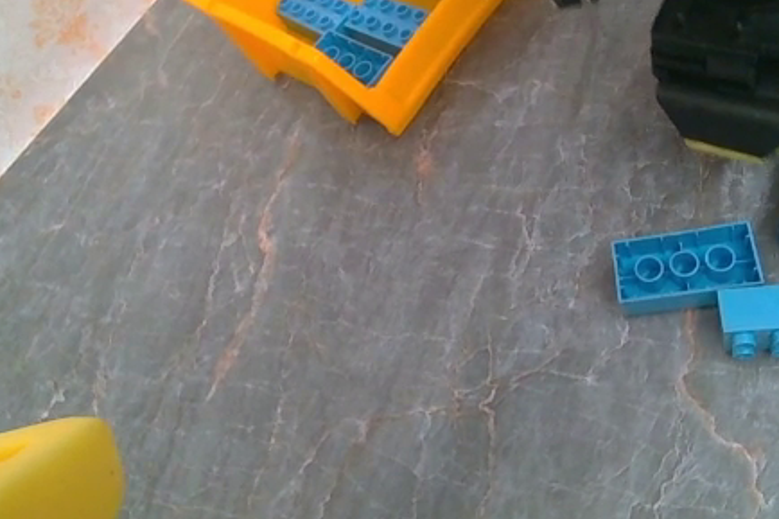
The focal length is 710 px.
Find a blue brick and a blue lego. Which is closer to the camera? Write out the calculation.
Blue brick: pixel (672, 270), depth ≈ 32.8 cm
Blue lego: pixel (760, 318), depth ≈ 29.6 cm
Depths: 29.6 < 32.8
Closer: blue lego
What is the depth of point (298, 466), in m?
0.37
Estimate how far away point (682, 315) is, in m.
0.34
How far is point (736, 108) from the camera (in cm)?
29.4
